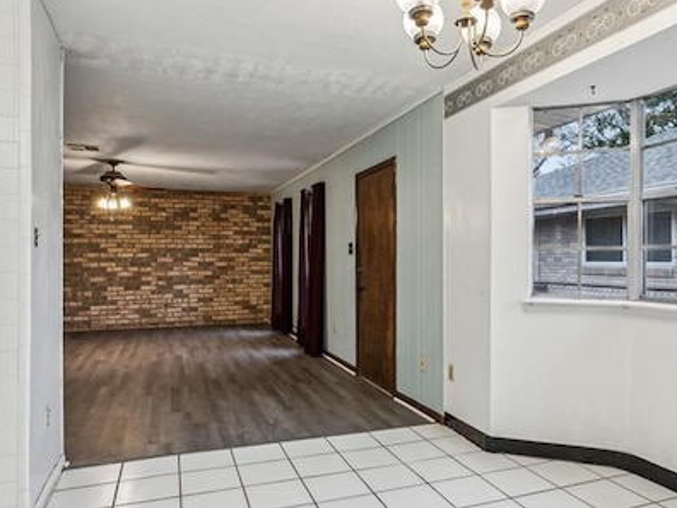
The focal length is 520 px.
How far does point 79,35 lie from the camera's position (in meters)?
3.03

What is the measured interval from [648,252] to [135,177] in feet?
22.9

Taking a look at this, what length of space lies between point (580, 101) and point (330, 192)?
11.8 feet

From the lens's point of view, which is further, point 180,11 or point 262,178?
point 262,178

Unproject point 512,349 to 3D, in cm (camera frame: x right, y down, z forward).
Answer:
(109, 60, 323)

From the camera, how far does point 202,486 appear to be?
2841mm

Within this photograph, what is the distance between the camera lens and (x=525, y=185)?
3.25 m

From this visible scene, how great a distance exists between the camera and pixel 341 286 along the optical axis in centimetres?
603

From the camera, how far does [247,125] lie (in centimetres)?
493

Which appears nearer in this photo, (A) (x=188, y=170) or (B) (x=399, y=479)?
(B) (x=399, y=479)

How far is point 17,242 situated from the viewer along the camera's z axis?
7.76ft

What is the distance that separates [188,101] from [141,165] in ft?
10.00

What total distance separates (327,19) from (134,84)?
1.81 metres

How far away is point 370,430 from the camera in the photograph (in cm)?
370

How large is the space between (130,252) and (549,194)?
7328 mm

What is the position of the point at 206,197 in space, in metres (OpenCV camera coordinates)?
(-2.27, -0.99, 9.24)

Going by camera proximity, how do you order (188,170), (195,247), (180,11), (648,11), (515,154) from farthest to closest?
(195,247)
(188,170)
(515,154)
(180,11)
(648,11)

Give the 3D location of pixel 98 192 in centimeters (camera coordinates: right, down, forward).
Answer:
(-385, -101, 873)

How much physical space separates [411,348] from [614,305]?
1.75m

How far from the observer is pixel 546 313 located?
3.15 meters

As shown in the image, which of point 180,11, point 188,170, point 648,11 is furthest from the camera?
point 188,170

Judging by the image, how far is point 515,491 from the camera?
267 cm

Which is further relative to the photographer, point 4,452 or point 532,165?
point 532,165
